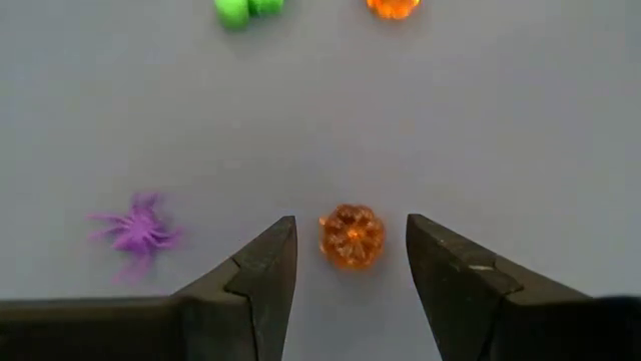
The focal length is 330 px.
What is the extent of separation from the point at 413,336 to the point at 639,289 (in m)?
0.093

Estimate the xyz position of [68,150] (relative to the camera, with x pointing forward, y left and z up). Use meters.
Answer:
(0.121, 0.094, 0.011)

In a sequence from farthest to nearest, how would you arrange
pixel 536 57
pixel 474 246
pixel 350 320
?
pixel 536 57 > pixel 350 320 > pixel 474 246

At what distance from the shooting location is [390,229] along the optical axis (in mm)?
124

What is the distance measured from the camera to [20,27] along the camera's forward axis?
0.128m

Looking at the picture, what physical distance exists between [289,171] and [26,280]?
0.326ft

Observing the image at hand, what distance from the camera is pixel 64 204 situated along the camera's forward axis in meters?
0.118

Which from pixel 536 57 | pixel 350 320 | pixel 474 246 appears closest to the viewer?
pixel 474 246

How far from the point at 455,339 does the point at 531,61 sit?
0.127 m

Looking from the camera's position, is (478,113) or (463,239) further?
(478,113)

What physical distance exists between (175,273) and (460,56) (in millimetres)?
144

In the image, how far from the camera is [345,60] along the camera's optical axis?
0.443ft

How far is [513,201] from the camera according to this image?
130 mm

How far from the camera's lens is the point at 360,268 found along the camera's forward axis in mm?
118

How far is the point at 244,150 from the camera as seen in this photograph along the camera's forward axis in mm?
126

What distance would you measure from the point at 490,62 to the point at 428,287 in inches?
4.14

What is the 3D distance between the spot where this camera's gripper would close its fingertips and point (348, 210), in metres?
0.014

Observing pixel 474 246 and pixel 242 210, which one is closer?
pixel 474 246

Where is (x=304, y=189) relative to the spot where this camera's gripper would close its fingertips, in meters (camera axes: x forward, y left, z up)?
(0.016, 0.016, 0.016)

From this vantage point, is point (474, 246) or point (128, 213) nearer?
point (474, 246)

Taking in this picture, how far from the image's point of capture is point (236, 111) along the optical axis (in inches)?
5.04

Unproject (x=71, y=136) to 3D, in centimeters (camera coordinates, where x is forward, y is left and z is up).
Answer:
(12.2, 9.4, 1.7)

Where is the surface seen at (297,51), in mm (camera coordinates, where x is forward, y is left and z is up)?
(134, 9, 54)

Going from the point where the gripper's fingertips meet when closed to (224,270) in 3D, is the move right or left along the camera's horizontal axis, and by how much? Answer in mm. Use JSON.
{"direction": "left", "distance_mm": 31}

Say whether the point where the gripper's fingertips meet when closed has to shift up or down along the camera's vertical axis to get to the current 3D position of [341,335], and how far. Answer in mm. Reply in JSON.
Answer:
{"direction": "down", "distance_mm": 37}

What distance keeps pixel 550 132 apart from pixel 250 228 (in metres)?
0.130

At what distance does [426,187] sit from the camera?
128 millimetres
